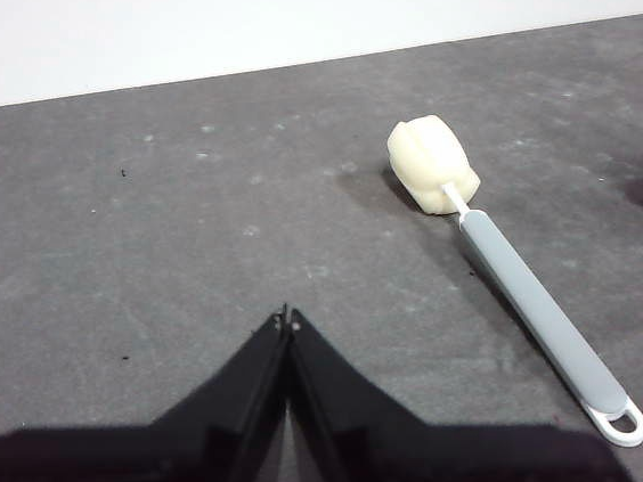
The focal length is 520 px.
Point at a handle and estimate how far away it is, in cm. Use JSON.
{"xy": [605, 402], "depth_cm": 23.5}
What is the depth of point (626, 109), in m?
0.550
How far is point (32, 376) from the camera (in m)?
0.281
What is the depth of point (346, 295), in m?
0.323
